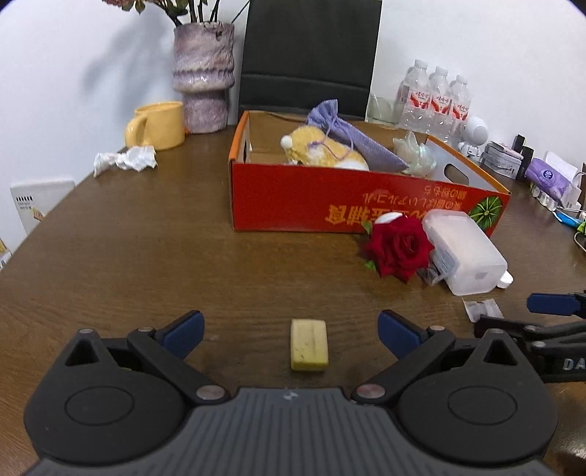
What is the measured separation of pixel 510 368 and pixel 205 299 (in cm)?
18.8

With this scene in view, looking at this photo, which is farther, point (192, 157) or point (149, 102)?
point (149, 102)

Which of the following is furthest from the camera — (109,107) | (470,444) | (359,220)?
(109,107)

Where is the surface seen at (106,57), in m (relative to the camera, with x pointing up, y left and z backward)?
(0.492, 0.486, -0.461)

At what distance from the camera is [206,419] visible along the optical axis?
0.048 metres

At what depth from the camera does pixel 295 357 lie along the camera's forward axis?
15.0cm

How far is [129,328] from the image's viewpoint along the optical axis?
6.39 inches

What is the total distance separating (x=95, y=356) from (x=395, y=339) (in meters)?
0.125

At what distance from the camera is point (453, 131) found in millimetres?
581

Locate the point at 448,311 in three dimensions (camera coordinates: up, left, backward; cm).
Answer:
(-5.6, -13.2, -20.0)

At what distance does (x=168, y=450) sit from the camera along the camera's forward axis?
37 mm

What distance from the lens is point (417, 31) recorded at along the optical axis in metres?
0.460

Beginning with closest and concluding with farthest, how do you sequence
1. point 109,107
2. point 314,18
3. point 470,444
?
point 470,444 → point 314,18 → point 109,107

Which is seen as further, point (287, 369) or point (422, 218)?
point (422, 218)

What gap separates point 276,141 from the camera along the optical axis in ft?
1.386

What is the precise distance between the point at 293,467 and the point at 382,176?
0.762ft

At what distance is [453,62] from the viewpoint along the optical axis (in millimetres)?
498

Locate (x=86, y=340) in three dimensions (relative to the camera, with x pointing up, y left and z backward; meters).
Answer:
(-0.033, 0.071, -0.071)

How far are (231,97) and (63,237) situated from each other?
48.4cm

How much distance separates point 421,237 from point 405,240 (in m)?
0.017

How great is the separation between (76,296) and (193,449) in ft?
0.688

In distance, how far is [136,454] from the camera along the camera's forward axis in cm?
3.4

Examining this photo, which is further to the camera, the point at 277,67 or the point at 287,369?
the point at 277,67
